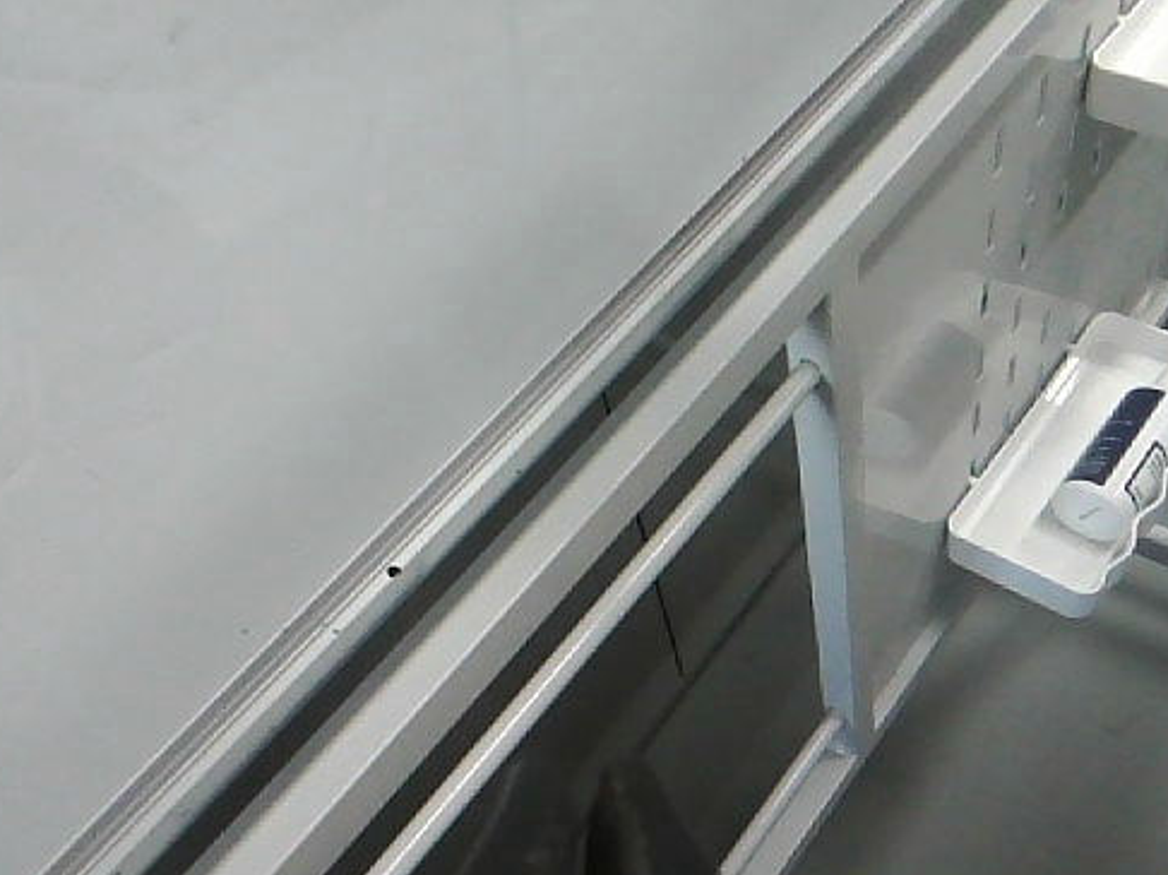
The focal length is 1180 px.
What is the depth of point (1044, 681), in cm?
106.6
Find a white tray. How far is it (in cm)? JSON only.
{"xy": [1012, 544], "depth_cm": 64.1}
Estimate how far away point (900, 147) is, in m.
0.41
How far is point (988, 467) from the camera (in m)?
0.67
